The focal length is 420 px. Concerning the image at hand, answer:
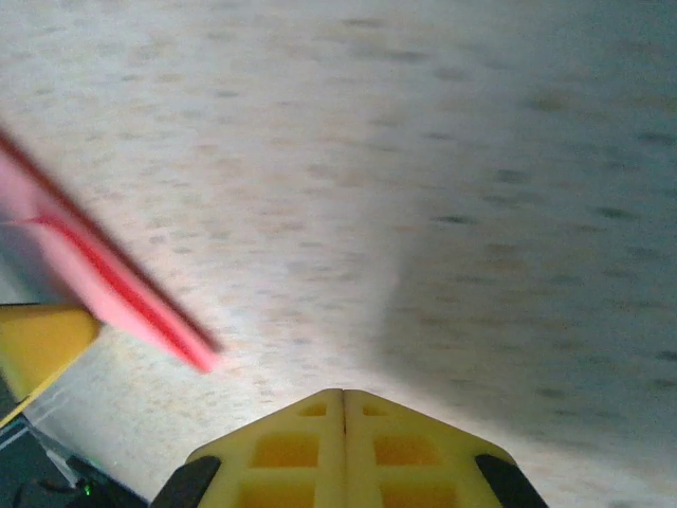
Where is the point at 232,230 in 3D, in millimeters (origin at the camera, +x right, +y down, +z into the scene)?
(-27, -7, 105)

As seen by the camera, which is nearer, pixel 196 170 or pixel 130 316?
pixel 196 170

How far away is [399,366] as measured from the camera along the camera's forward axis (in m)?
0.096

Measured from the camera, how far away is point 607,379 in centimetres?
6.8

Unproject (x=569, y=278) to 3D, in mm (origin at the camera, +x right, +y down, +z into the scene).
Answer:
(36, 3, 64)

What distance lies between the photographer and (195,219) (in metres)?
0.112

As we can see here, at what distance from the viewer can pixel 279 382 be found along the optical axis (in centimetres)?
13.0

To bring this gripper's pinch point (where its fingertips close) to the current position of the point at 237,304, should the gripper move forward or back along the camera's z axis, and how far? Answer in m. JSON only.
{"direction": "forward", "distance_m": 0.028}

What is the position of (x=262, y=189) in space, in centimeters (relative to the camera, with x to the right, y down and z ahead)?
(-1.7, -1.5, 9.2)

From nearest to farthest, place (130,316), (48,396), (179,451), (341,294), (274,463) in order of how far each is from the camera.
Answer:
(274,463), (341,294), (130,316), (179,451), (48,396)

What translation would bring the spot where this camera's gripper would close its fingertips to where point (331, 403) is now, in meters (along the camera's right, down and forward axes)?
(-0.003, -0.006, -0.010)

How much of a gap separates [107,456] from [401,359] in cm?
39.6

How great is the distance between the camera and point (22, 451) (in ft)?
2.134

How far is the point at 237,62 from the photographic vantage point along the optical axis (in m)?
0.079

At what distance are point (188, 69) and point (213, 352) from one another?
95 mm

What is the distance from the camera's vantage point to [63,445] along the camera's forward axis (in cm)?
50.6

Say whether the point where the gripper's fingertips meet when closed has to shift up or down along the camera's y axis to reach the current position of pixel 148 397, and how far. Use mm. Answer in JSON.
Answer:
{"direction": "down", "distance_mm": 39}

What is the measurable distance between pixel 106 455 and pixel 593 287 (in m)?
0.440

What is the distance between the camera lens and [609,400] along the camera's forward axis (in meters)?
0.070

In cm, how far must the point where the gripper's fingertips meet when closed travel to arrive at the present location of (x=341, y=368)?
1.7

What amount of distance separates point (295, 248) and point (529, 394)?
5.7 centimetres

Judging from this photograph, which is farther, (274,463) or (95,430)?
(95,430)

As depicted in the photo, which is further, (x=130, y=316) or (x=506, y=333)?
(x=130, y=316)

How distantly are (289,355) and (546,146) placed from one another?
0.087 meters

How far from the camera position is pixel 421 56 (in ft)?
0.197

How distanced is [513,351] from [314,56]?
63 mm

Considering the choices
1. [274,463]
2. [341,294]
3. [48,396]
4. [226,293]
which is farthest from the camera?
[48,396]
